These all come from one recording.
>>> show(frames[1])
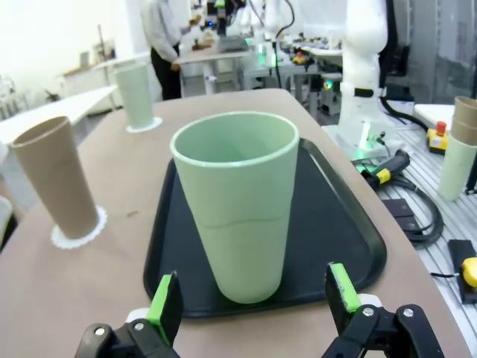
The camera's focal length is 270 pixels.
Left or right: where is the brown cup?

left

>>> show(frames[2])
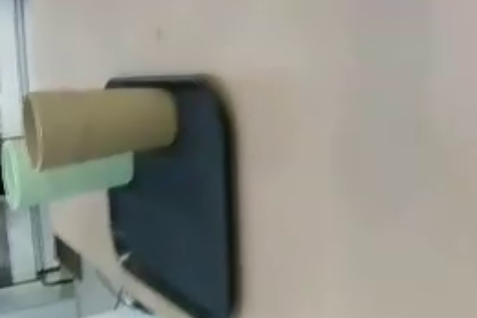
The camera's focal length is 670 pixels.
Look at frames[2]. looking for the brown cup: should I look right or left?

left

